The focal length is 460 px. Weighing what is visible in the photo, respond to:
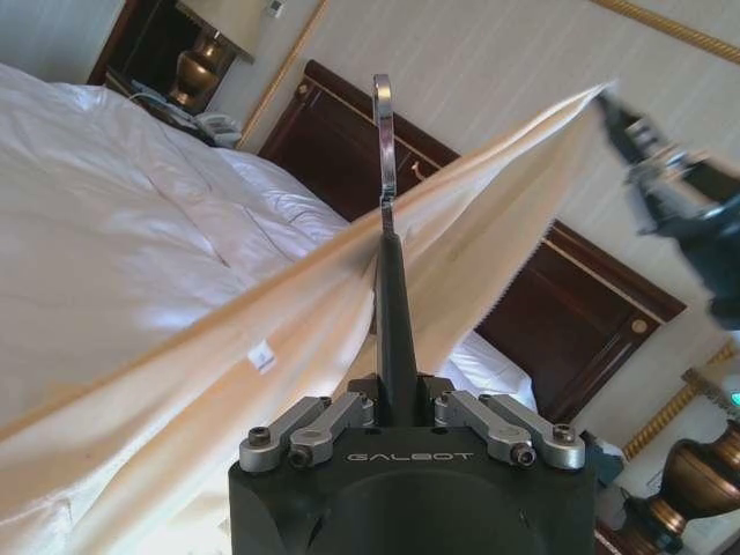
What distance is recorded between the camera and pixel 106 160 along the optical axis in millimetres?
1126

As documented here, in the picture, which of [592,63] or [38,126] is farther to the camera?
[592,63]

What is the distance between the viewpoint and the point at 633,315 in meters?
1.593

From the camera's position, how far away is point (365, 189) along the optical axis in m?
2.088

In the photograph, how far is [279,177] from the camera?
2011 millimetres

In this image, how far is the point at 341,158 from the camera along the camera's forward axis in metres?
2.153

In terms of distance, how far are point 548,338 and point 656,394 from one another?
399 millimetres

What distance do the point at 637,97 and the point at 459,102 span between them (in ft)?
2.234

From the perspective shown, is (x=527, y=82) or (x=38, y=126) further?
(x=527, y=82)

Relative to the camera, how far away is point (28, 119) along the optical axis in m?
1.038

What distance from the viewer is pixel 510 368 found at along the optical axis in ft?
5.198

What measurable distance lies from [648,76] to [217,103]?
215.4cm

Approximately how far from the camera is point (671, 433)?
5.088 feet

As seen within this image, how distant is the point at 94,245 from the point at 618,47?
1.886 meters

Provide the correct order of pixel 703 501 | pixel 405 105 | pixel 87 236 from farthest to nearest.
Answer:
pixel 405 105 > pixel 703 501 > pixel 87 236

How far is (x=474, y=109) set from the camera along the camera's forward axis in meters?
1.941

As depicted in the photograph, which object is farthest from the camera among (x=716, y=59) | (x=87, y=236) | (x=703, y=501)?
(x=716, y=59)

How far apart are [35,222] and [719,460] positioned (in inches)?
67.85

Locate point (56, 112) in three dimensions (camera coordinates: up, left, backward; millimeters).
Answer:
(467, 863, -1230)

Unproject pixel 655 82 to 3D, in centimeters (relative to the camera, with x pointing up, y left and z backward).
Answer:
(73.6, -103.4, -165.2)

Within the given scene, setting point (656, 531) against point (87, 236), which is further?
point (656, 531)

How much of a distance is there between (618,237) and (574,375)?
0.533 m

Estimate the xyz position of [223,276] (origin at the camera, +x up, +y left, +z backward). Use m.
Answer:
(0.014, 0.308, -0.944)
